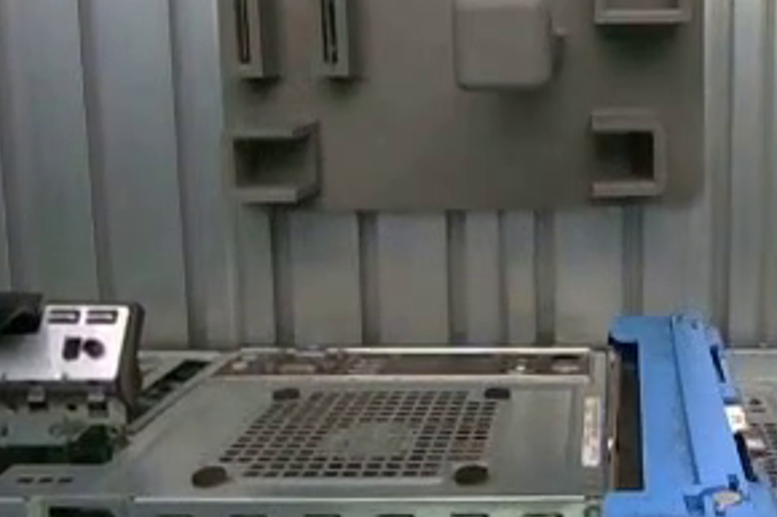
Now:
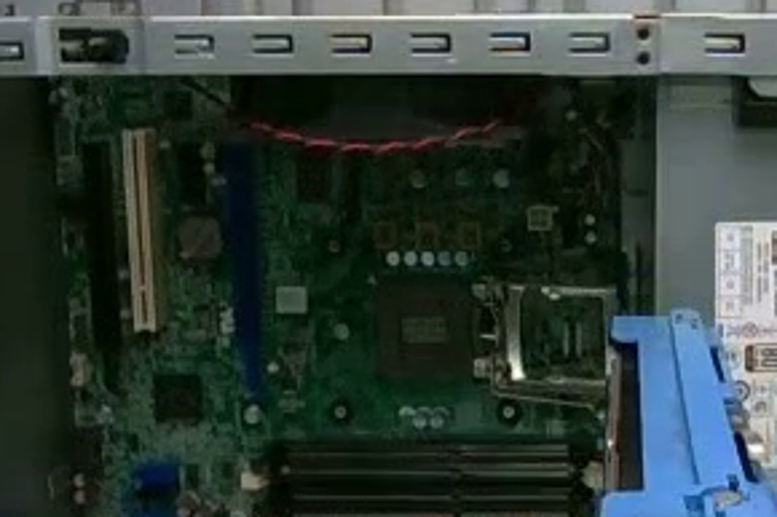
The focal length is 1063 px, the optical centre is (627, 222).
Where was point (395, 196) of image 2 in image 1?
hidden
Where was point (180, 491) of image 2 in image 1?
out of view
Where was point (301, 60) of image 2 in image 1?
out of view
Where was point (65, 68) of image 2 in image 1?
out of view
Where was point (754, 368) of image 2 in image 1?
out of view
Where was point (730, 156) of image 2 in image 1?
out of view
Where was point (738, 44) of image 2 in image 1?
out of view
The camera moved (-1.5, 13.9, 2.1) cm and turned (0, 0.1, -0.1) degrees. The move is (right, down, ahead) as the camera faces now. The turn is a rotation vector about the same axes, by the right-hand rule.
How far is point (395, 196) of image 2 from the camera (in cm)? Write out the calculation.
Match in image 1: hidden, so can't triangulate
Estimated depth ≈ 45.5 cm
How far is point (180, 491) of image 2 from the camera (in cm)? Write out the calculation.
Match in image 1: out of view, so can't triangulate
Estimated depth ≈ 47.2 cm
